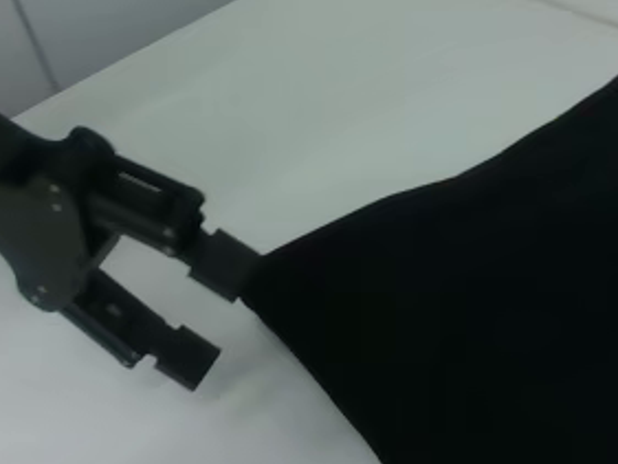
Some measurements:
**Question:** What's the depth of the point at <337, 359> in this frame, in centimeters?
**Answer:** It's 51 centimeters away.

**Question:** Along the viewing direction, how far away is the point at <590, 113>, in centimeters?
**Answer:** I'd estimate 60 centimeters.

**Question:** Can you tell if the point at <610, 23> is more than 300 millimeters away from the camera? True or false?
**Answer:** true

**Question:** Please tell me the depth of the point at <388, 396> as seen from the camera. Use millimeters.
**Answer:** Roughly 493 millimeters from the viewpoint.

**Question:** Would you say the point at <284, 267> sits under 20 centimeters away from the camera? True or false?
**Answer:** false

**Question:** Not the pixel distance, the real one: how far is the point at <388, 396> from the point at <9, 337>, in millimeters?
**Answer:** approx 201 millimeters

